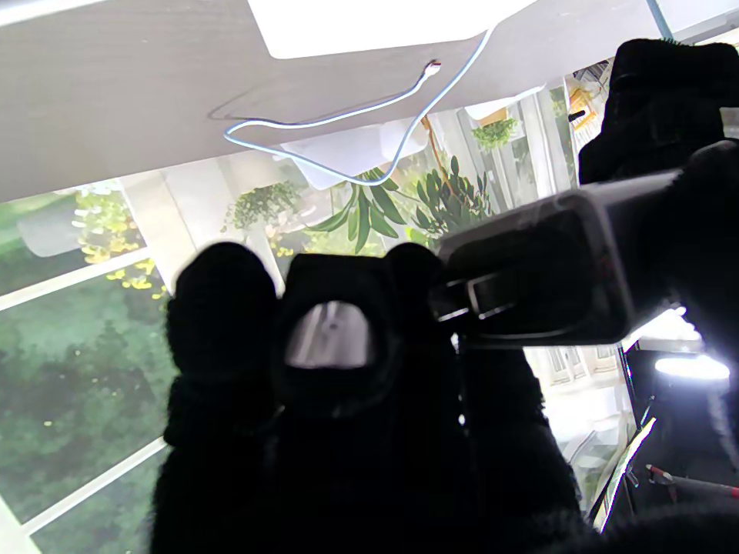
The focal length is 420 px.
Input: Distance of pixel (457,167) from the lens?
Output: Close to 91.9 cm.
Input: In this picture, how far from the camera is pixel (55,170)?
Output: I'd say 32.7 cm.
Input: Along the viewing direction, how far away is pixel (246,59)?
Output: Roughly 23.3 cm.
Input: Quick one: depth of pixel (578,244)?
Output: Maybe 7.4 cm.
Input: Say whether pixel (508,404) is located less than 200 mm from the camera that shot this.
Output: yes
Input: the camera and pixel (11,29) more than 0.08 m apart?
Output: yes
